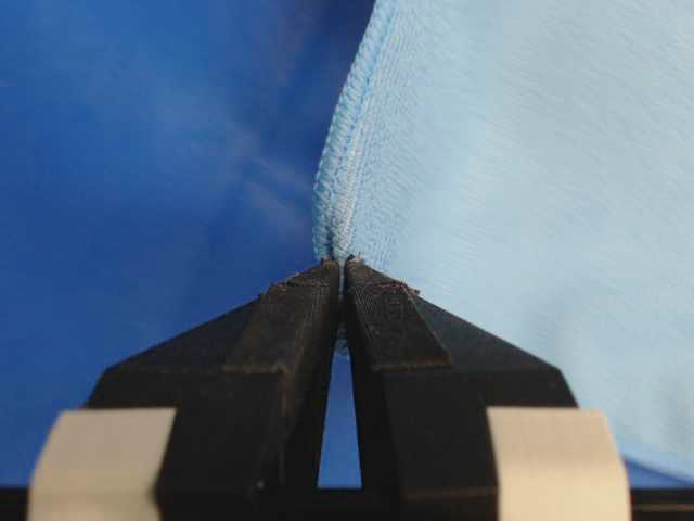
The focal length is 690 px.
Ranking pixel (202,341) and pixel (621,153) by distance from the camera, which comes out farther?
pixel (621,153)
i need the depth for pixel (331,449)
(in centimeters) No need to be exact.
20 centimeters
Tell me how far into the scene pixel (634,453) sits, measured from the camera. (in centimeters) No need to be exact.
20 centimeters
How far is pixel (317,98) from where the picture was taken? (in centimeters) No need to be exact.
22 centimeters
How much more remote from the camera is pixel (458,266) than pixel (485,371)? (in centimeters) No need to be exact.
11 centimeters
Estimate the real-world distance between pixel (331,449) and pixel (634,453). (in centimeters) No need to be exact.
9 centimeters
